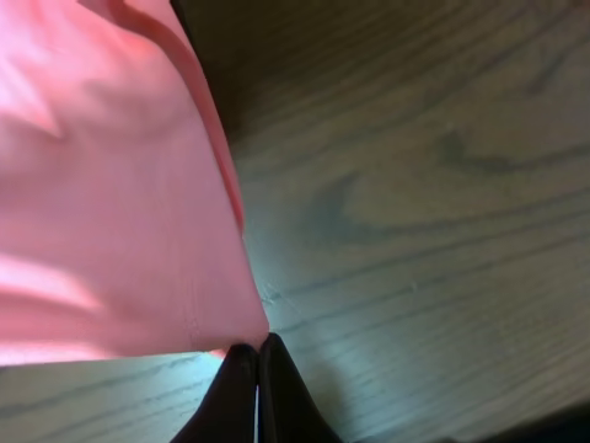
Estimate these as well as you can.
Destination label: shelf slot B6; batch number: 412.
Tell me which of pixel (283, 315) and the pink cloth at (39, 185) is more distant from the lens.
pixel (283, 315)

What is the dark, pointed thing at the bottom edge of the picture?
The gripper's tips

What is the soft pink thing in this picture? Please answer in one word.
Cloth

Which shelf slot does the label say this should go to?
The label says it should go to shelf slot B6.

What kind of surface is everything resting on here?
A wood-grained surface

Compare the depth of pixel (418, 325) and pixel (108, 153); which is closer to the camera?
pixel (108, 153)

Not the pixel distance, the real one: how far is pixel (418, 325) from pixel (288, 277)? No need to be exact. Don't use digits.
eight centimetres

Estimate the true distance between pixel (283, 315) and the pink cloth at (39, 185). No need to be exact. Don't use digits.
fifteen centimetres

